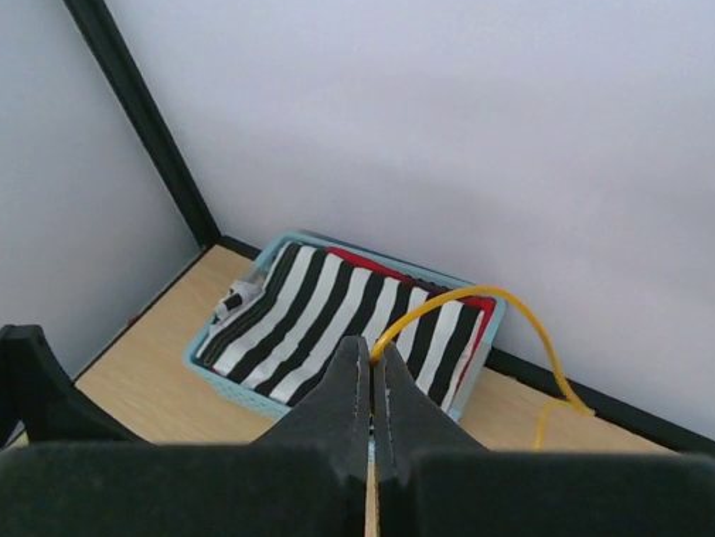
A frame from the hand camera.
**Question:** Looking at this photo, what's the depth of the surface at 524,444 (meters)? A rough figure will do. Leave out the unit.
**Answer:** 0.55

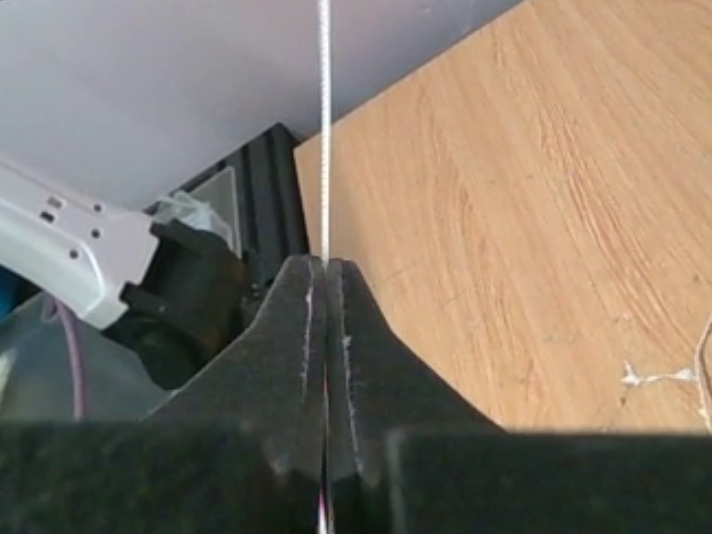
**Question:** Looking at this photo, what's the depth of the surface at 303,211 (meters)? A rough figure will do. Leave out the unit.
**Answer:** 0.75

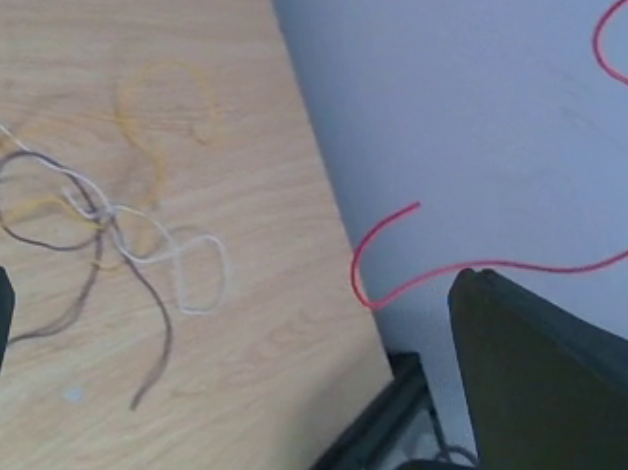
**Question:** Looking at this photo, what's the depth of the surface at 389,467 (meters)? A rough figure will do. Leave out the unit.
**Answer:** 0.81

